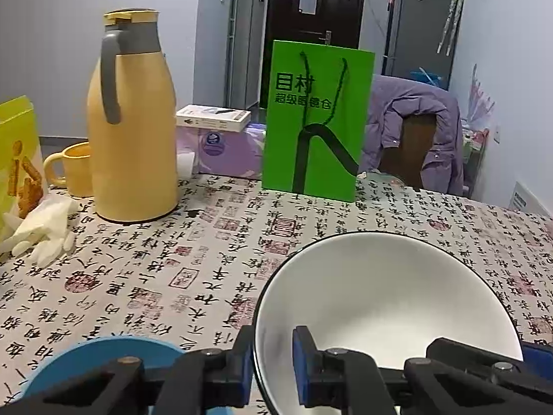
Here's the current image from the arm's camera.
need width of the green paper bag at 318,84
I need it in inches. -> Around 6.7 in across.
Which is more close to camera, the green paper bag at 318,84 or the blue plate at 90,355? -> The blue plate is the nearer one.
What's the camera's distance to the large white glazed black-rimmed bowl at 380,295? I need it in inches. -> It's about 7.2 in away.
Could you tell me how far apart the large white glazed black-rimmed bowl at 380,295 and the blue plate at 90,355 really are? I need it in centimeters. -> Roughly 21.6 cm in a straight line.
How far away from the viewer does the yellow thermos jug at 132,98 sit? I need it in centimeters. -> Roughly 46.5 cm from the viewpoint.
